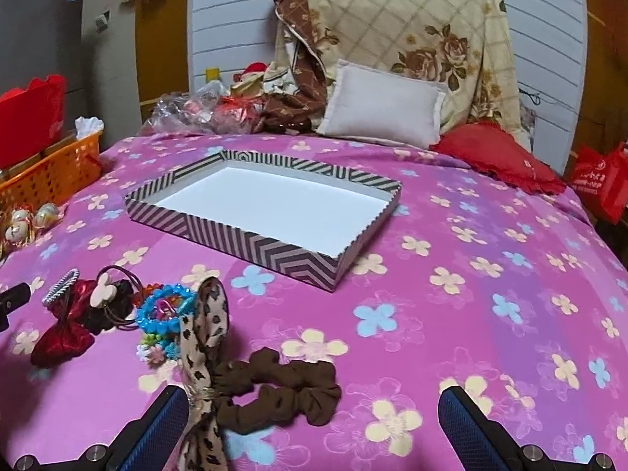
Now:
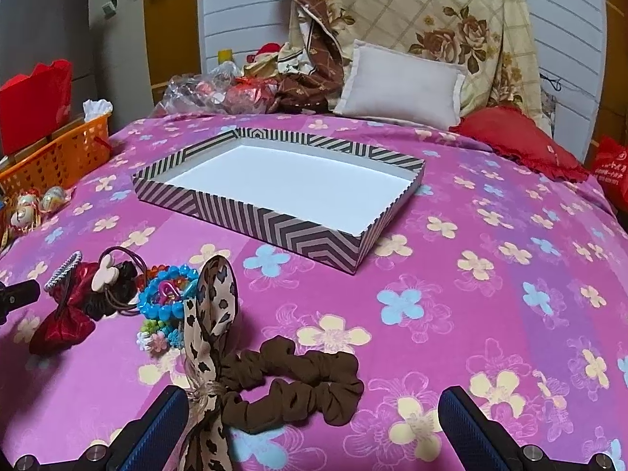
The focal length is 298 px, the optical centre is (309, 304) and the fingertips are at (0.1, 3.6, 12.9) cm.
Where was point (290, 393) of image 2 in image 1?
[276, 397]
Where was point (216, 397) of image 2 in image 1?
[211, 401]
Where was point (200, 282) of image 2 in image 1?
[196, 300]
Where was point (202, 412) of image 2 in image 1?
[199, 415]
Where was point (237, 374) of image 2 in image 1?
[229, 381]
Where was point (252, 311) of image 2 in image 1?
[240, 325]
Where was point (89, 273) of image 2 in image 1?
[87, 290]
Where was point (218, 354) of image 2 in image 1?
[212, 363]
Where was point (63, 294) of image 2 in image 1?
[63, 309]
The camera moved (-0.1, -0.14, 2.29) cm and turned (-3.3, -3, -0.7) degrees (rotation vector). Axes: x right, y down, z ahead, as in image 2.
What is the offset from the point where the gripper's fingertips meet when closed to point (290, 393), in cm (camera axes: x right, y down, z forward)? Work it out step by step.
Same point in image 1: (276, 397)
Lens distortion: small
Without the rotation = (276, 397) rotated by (3.3, 3, 0.7) degrees = (291, 378)
Shift in y = 378 − 393 = -15 px
Pixels from centre = 378 − 304 = 74 px
Depth = (focal length × move down − pixels from centre × move ahead) / shift = (298 × (-0.14) − 74 × 2.29) / (-15) = (-41.72 − 169.46) / (-15) = -211.18 / (-15) = 14.1 cm
Right of the camera ≈ -0.9 cm
Down from the camera ≈ 4.4 cm
Offset = (right, down, depth) − fingertips = (-0.9, 4.4, 14.1) − (0.1, 3.6, 12.9) = (-1.0, 0.8, 1.2) cm
Between the fingers? maybe
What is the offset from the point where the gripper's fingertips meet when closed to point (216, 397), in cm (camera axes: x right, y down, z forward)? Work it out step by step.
Same point in image 1: (211, 401)
Lens distortion: too large to triangulate
Depth ≈ 14.3 cm
Right of the camera ≈ -4.8 cm
Down from the camera ≈ 4.8 cm
Offset = (right, down, depth) − fingertips = (-4.8, 4.8, 14.3) − (0.1, 3.6, 12.9) = (-4.9, 1.2, 1.4) cm
Between the fingers? maybe
